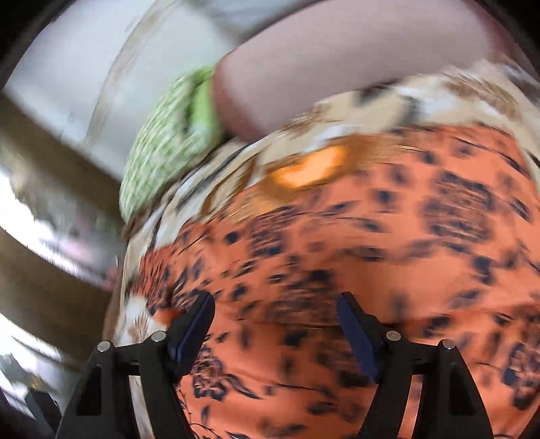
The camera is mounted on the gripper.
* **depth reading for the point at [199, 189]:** 423 mm
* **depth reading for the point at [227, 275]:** 227 mm
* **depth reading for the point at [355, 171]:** 188 mm
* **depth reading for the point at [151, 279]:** 383 mm
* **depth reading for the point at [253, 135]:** 432 mm
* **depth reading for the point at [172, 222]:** 437 mm
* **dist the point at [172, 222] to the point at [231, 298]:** 306 mm
